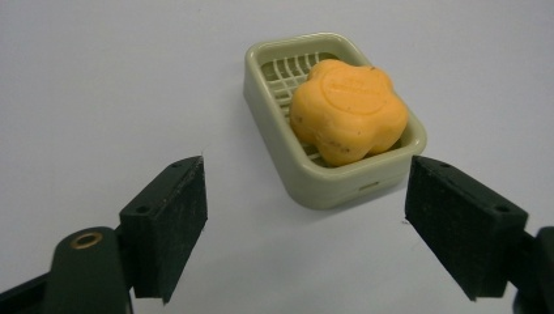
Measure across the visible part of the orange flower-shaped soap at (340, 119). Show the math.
Real size ≈ 5.8 cm
Edge pixels: (316, 147), (383, 72)
Size in the image = sqrt((383 - 316)^2 + (147 - 72)^2) = 101 px
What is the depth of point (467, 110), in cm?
23.0
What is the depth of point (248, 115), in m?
0.21
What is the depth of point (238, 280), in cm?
14.4
